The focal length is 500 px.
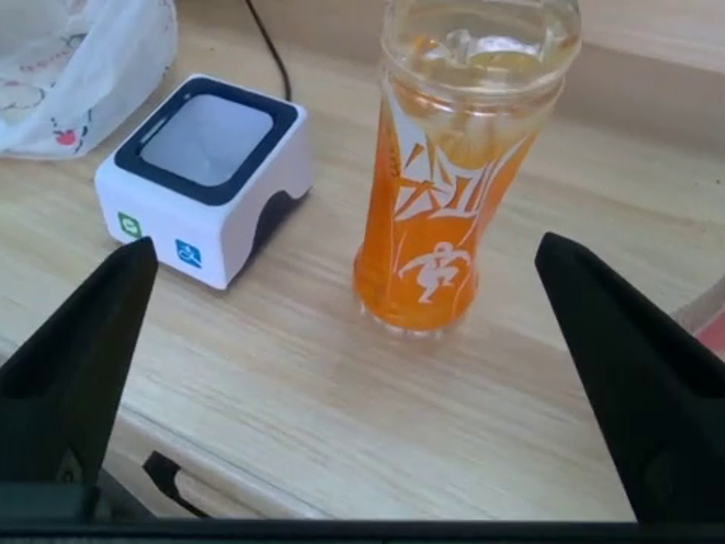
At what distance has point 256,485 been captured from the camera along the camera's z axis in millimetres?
249

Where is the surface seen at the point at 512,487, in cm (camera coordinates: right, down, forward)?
(7.5, 10.8, 25.7)

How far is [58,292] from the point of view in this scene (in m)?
0.30

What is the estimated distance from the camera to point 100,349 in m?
0.09

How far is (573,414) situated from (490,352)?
0.05 m

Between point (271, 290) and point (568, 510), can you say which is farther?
point (271, 290)

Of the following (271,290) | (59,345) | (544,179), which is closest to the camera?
(59,345)

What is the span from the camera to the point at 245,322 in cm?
29.9

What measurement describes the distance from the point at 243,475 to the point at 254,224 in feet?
0.47

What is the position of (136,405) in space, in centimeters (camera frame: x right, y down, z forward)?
(-12.7, 7.5, 26.6)

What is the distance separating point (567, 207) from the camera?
1.204ft

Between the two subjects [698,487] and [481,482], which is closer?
[698,487]

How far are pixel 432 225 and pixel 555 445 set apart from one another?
5.55 inches

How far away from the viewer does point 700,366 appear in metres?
0.09

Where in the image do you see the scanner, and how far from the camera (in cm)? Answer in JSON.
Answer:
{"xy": [207, 182], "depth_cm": 28.2}

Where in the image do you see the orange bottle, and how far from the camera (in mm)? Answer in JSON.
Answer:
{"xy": [459, 198], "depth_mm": 202}

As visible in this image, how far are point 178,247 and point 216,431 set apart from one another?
10.8 cm

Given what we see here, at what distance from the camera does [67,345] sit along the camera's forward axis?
83 mm

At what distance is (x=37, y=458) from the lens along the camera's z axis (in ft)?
0.21
